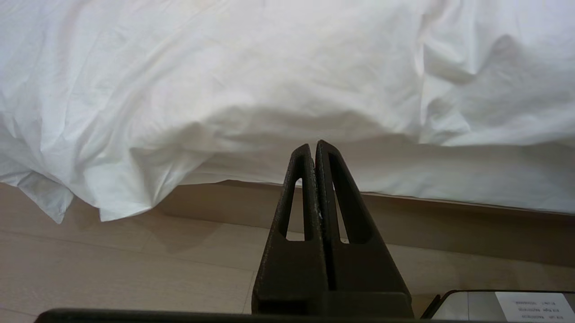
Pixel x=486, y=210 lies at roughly 520 millimeters from the camera.
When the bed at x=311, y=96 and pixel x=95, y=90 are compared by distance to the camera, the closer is the bed at x=311, y=96.
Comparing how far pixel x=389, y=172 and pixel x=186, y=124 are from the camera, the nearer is pixel x=186, y=124.
